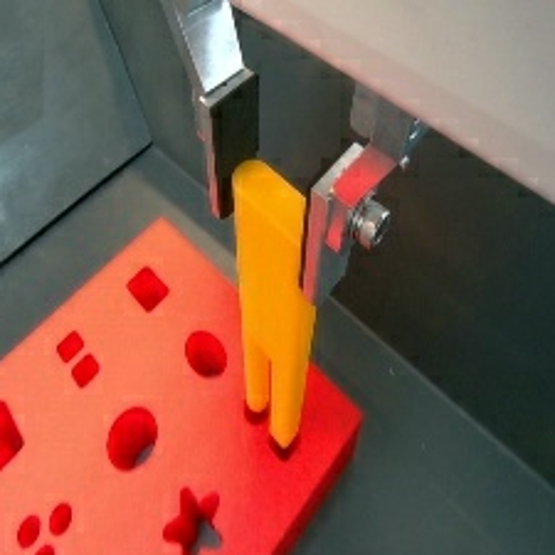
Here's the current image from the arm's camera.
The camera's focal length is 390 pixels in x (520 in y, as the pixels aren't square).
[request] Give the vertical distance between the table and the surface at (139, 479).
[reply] Its height is 4.9 cm.
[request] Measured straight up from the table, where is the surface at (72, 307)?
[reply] It's 5.0 cm up.
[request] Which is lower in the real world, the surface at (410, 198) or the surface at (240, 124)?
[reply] The surface at (410, 198) is lower.
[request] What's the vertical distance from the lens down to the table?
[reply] The camera is at 29.6 cm.
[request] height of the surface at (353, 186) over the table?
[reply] Its height is 22.0 cm.
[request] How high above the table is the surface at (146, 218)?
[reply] Its height is 0.0 cm.
